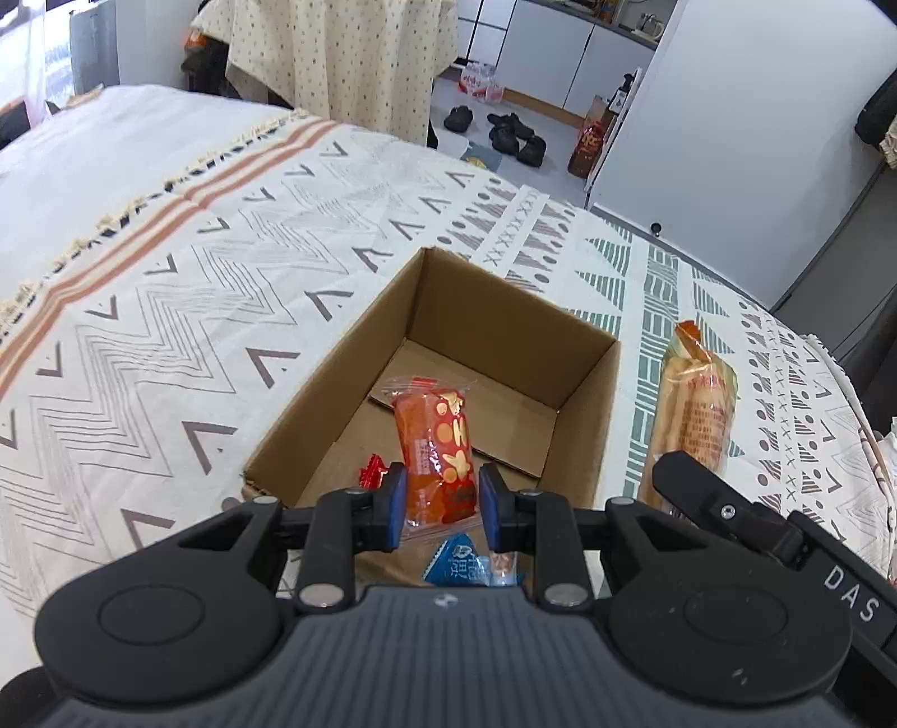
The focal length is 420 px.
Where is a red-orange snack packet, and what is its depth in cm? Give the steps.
Location: (431, 420)
Edges: (402, 453), (470, 444)
Size in the image = √((470 - 402)² + (453 - 444)²) = 69 px
Real size ≈ 2.4 cm
Depth = focal length · real size / size in the image = 420 · 2.4 / 69 = 14.6 cm
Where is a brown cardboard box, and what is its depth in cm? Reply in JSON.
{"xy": [540, 370], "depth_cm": 31.1}
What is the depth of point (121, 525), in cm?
20.9
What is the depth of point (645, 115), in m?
1.15
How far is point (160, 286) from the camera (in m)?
0.34
